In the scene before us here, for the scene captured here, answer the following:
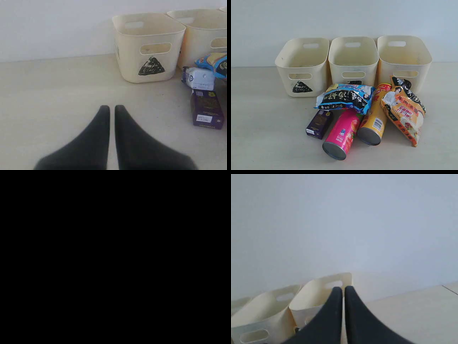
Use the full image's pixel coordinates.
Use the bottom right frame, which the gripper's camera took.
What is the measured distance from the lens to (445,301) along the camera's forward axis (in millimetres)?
584

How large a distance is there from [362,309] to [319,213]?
1.929ft

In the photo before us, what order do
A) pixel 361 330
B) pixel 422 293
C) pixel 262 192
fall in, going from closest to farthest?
pixel 361 330 → pixel 262 192 → pixel 422 293

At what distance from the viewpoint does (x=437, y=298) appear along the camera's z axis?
61.9cm

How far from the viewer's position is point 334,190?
0.625 meters

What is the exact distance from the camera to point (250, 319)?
592mm

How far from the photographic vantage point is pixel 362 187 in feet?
2.045

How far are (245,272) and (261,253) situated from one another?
0.106 metres

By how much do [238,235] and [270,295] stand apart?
25.4 cm

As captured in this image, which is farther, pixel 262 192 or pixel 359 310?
pixel 262 192

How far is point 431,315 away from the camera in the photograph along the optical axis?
0.532 meters

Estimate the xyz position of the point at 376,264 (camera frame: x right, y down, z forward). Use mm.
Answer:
(128, 47, 683)

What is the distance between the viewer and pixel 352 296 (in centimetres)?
9.9

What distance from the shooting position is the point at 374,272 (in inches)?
27.18

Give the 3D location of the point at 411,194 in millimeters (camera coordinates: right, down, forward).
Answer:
(242, -206, 631)

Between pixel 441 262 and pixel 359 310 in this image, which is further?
pixel 441 262

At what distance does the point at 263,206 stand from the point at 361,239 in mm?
374

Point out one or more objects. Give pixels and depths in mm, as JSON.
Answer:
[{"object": "table", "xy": [415, 312], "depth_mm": 568}, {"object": "bin", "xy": [323, 294], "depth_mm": 691}]
